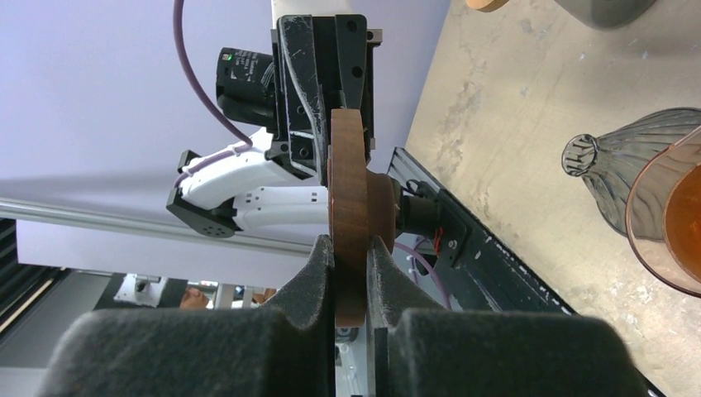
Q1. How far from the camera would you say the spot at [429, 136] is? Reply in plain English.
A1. Along the camera's viewing axis, the spot at [429, 136] is 71.3 centimeters out.

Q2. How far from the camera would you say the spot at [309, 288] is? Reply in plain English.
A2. Along the camera's viewing axis, the spot at [309, 288] is 8.9 centimeters out.

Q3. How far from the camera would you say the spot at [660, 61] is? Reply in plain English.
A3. Along the camera's viewing axis, the spot at [660, 61] is 30.1 centimeters out.

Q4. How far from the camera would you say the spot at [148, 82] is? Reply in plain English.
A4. Along the camera's viewing axis, the spot at [148, 82] is 69.0 centimeters out.

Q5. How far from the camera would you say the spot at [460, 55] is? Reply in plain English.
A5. Along the camera's viewing axis, the spot at [460, 55] is 63.9 centimeters out.

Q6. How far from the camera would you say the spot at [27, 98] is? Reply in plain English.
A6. Along the camera's viewing axis, the spot at [27, 98] is 67.0 centimeters out.

